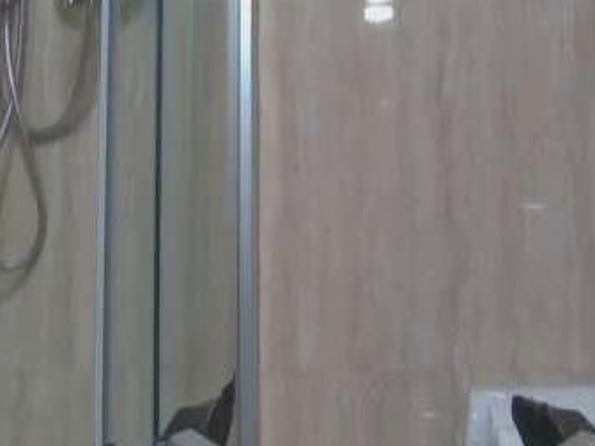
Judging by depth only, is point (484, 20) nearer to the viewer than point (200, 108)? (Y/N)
N
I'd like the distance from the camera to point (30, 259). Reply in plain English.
I'd say 109 centimetres.
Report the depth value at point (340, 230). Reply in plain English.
Maybe 103 centimetres.
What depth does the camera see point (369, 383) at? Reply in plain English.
Roughly 99 centimetres.
